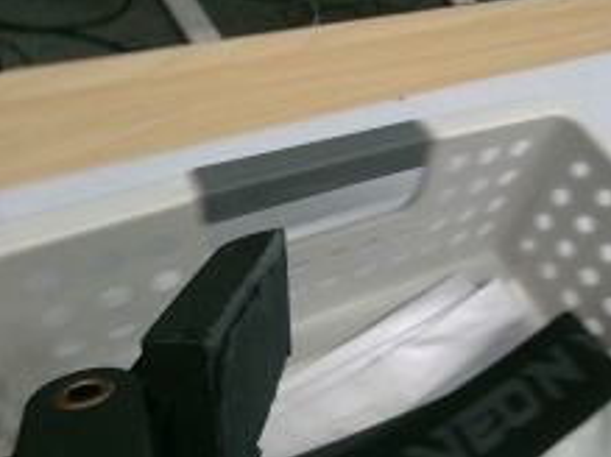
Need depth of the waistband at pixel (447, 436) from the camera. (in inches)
The waistband at pixel (447, 436) sits about 8in away.
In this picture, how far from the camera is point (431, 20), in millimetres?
Roughly 433mm.
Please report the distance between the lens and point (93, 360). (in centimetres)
Maybe 20cm.
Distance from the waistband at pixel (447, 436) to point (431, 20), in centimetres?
I get 32cm.
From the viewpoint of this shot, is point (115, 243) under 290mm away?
yes
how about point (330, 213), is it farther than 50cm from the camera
no
